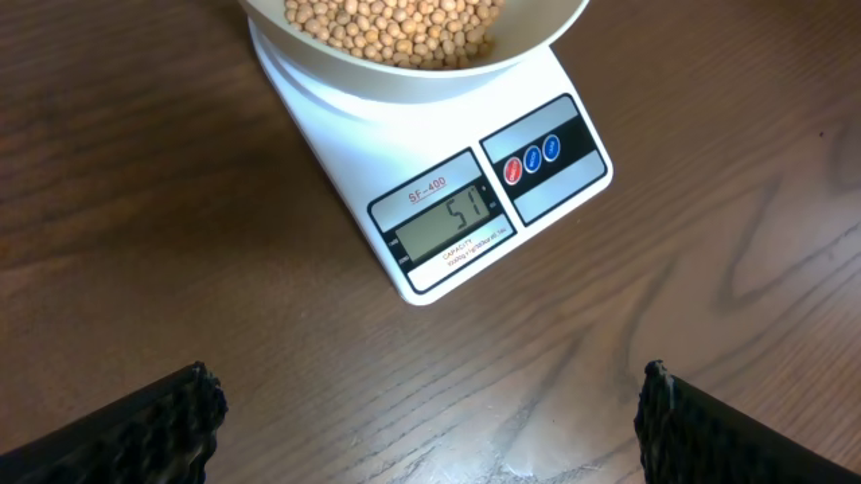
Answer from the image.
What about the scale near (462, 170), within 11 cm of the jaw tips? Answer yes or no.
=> No
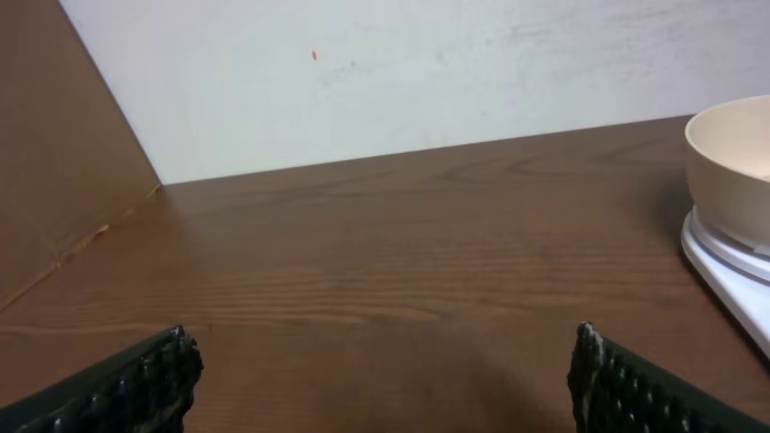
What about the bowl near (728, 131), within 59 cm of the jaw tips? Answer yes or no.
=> Yes
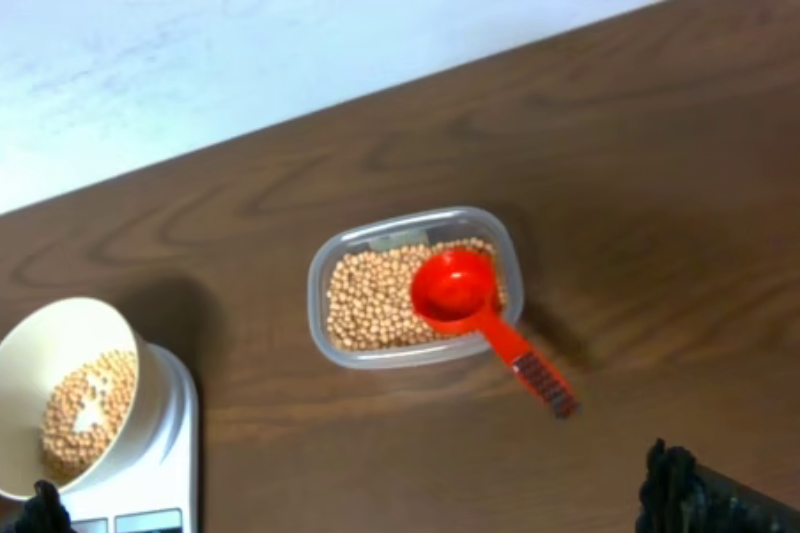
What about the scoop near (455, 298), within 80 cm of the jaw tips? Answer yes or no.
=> Yes
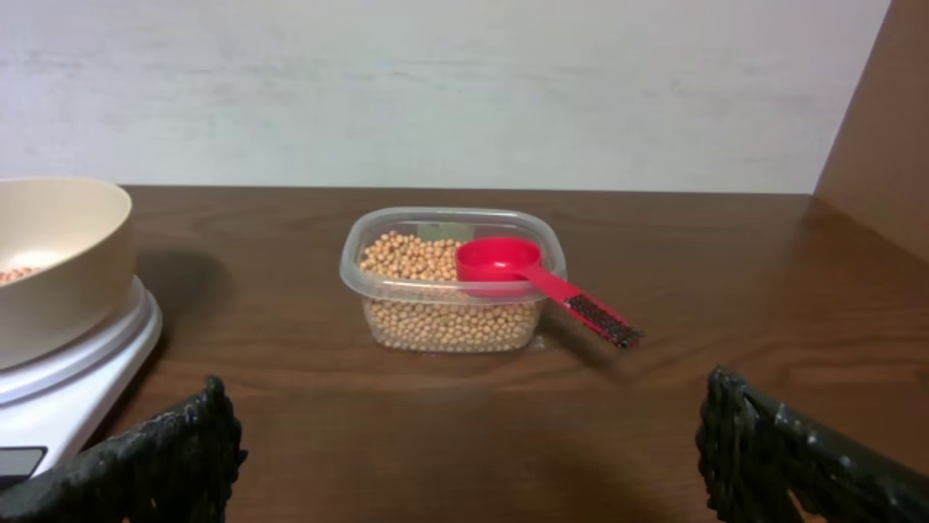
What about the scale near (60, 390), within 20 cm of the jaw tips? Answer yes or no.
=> No
